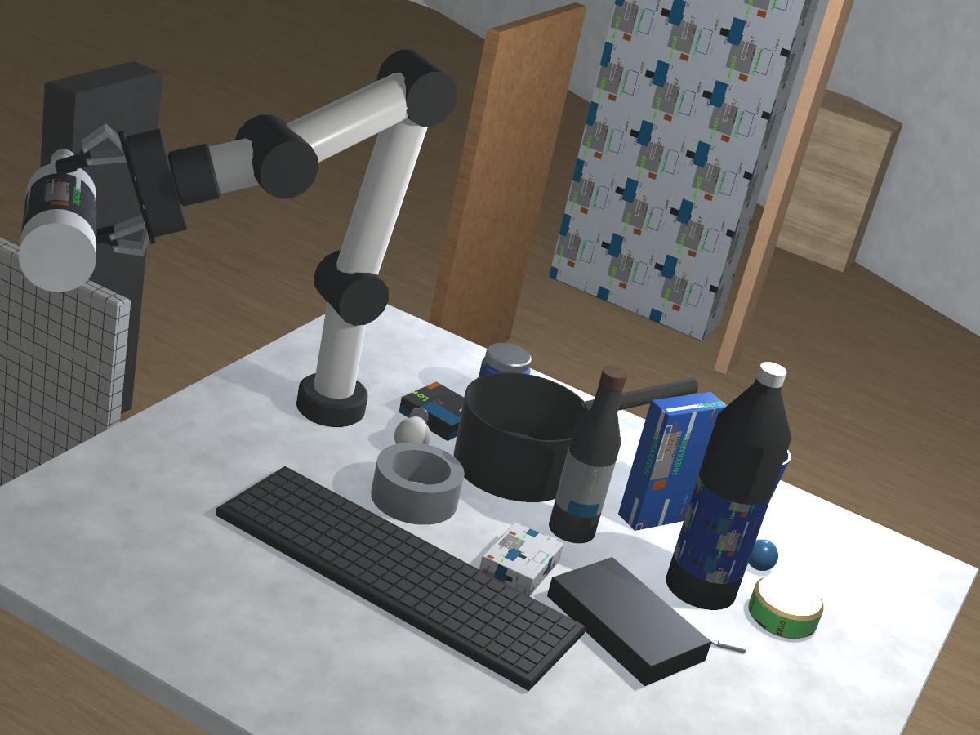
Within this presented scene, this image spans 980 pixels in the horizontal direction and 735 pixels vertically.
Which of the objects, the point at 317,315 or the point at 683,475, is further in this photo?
the point at 317,315

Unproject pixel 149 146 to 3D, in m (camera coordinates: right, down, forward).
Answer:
(-0.373, -0.241, 1.593)

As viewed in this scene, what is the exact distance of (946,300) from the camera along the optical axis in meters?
4.804

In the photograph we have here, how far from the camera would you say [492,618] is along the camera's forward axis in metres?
1.626

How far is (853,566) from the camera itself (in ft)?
6.211

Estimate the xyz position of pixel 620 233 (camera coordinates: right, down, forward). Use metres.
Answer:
(0.383, -0.395, 4.285)

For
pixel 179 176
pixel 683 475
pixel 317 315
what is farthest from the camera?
pixel 317 315

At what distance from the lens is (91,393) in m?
2.462

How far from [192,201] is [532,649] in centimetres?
62.4

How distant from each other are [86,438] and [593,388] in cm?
169.6

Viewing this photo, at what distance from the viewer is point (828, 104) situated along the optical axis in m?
4.867

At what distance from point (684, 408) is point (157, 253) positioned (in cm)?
258.5

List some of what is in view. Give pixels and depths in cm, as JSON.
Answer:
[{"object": "can", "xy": [786, 607], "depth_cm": 172.3}, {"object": "pot", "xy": [533, 418], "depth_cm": 199.6}]

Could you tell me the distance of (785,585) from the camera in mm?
1761

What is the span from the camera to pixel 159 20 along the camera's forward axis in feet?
19.276

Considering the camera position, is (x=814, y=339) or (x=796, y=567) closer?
(x=796, y=567)

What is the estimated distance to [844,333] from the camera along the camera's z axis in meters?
4.529

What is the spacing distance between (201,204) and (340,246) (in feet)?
1.482
